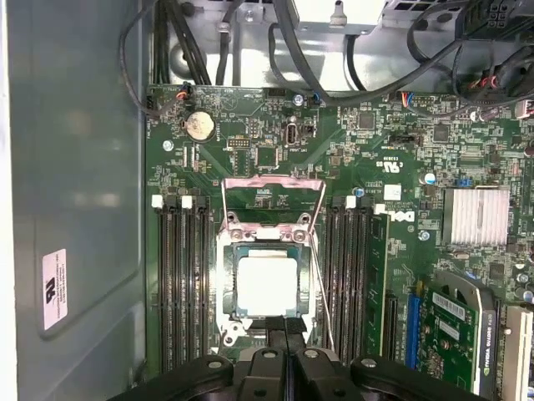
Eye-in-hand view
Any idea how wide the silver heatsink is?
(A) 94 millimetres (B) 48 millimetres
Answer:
B
